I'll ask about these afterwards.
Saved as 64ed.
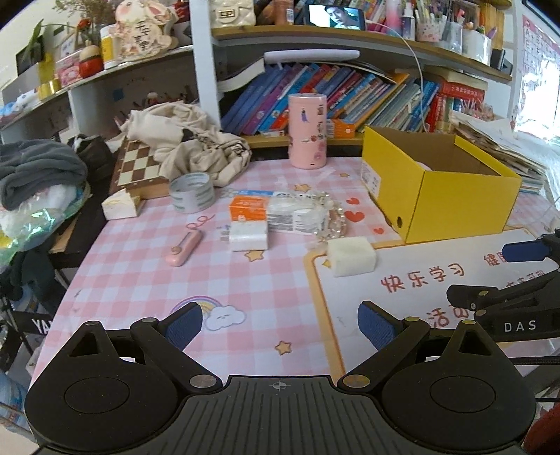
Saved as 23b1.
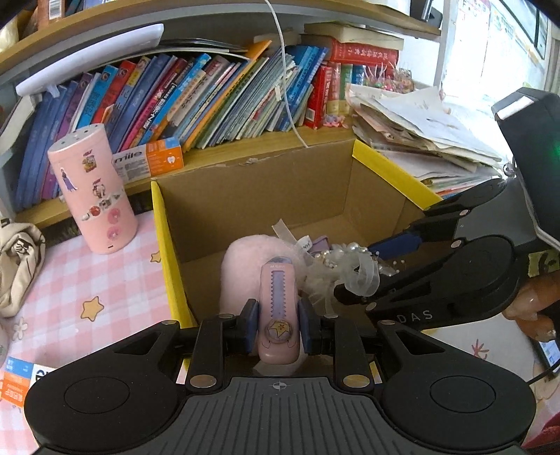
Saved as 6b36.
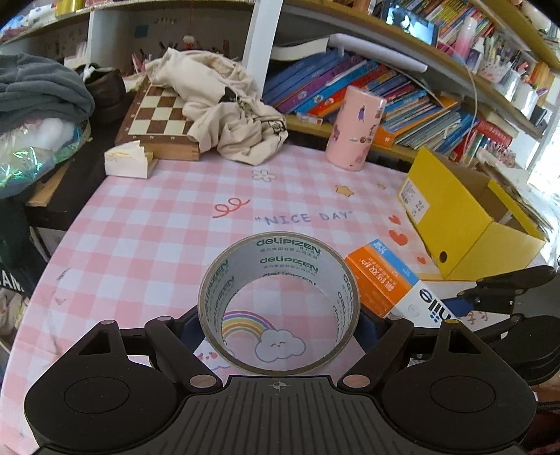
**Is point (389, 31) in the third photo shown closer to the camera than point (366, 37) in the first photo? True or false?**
True.

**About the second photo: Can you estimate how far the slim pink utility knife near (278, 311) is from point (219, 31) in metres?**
0.546 m.

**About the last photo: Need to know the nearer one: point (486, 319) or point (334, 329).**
Point (334, 329).

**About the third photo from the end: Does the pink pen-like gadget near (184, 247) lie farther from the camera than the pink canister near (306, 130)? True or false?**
False.

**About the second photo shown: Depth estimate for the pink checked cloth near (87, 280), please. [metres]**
0.274 m.

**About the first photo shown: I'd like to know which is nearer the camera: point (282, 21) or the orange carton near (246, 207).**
The orange carton near (246, 207).

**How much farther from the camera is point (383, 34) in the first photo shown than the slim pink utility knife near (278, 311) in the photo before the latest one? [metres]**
0.308 m.

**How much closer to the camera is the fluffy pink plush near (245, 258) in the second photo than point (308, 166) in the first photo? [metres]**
0.343 m.

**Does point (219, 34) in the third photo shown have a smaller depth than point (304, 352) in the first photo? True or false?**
False.

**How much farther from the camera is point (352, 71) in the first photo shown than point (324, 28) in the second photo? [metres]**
0.147 m.

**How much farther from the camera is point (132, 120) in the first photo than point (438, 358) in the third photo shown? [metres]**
0.367 m.

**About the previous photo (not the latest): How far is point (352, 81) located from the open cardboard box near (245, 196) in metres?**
0.432 m.

